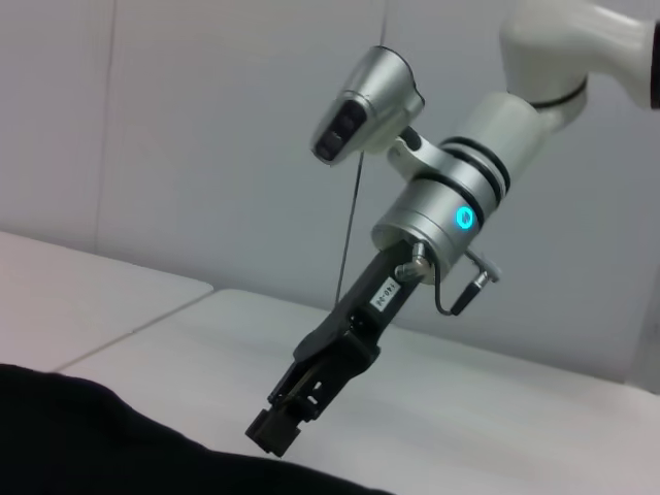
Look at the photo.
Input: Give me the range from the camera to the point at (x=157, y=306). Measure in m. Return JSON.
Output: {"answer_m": 0.767}
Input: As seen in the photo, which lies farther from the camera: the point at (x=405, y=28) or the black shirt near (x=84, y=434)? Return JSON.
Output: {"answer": "point at (x=405, y=28)"}
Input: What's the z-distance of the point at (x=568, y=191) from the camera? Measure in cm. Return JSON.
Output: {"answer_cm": 78.0}
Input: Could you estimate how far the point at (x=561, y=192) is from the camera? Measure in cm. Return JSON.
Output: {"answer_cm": 78.2}
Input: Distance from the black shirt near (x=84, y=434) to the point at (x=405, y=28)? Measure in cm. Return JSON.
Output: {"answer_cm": 59.8}
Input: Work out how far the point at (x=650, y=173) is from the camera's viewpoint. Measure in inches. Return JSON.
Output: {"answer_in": 29.7}
